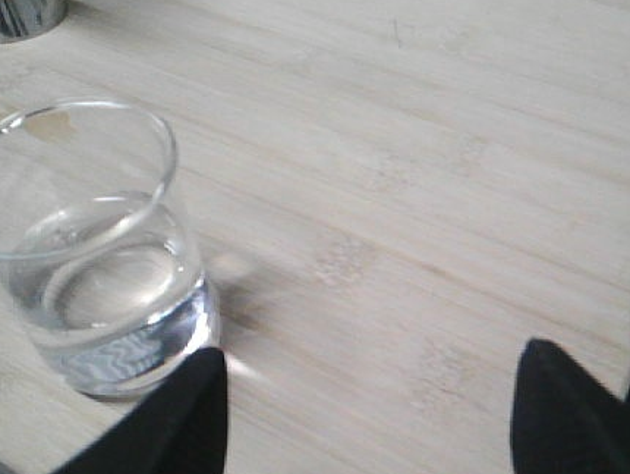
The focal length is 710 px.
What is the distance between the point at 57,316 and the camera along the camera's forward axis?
162mm

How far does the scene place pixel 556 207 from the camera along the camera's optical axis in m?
0.217

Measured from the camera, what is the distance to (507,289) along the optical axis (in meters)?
0.199

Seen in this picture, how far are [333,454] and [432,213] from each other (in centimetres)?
8.1

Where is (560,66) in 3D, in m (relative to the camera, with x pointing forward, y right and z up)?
(0.263, 0.093, 0.064)

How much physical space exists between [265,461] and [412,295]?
59 millimetres

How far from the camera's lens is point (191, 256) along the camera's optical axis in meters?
0.181

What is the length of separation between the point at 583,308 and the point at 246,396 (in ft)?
0.305

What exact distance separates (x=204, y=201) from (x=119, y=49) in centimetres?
9.7

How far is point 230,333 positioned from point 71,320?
0.153 feet

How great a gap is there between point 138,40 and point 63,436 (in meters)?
0.169

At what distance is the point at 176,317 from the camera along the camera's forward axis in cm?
17.9

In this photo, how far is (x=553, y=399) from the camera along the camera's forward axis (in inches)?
3.82

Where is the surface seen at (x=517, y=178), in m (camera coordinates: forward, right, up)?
(0.227, 0.066, 0.019)

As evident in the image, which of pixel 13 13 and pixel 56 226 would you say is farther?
pixel 13 13

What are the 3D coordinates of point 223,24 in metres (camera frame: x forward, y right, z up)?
(0.298, -0.038, 0.088)

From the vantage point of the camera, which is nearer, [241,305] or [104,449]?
[104,449]

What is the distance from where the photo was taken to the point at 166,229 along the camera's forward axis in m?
0.164

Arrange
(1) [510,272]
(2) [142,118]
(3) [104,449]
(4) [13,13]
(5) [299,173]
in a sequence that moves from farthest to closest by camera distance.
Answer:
1. (4) [13,13]
2. (5) [299,173]
3. (1) [510,272]
4. (2) [142,118]
5. (3) [104,449]

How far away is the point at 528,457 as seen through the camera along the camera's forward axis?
0.361 feet

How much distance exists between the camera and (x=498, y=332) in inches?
7.49

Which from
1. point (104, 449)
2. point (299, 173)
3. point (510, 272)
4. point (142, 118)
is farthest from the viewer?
point (299, 173)

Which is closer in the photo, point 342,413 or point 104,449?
point 104,449
